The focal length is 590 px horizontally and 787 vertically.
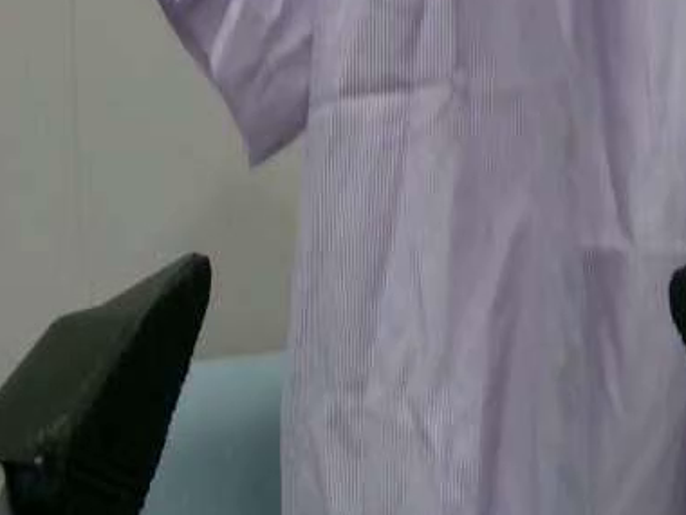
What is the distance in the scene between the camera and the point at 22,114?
1.769 feet

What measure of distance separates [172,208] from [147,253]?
1.62 inches

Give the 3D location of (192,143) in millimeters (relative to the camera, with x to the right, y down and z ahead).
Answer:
(-147, -83, 595)

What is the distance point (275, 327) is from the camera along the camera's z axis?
2.154 ft

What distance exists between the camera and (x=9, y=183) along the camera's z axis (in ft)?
1.754

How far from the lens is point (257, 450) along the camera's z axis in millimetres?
548

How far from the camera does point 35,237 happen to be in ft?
1.778

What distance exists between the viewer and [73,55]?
550 mm

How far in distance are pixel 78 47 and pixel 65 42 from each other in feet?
0.040

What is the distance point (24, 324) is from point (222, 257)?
7.29 inches

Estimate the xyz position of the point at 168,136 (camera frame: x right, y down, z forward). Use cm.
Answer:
(-16.7, -8.7, 58.4)

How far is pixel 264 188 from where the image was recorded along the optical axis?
63.9 cm

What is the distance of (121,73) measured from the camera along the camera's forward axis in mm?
562

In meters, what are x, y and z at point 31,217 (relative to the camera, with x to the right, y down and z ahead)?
(-0.274, -0.026, 0.541)

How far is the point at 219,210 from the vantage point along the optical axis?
61.8 cm
